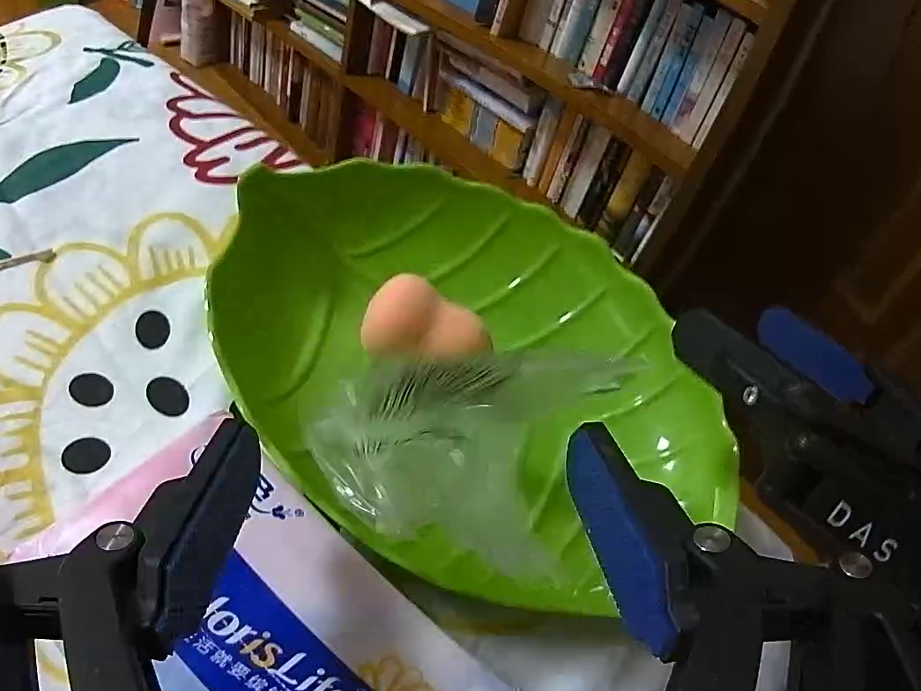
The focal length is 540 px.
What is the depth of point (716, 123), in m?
0.591
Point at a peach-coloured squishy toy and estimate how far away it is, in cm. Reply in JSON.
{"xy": [423, 324], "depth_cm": 21.3}
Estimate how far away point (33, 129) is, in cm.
28.4
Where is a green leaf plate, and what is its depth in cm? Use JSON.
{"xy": [322, 252], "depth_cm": 24.6}
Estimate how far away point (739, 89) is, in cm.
54.8
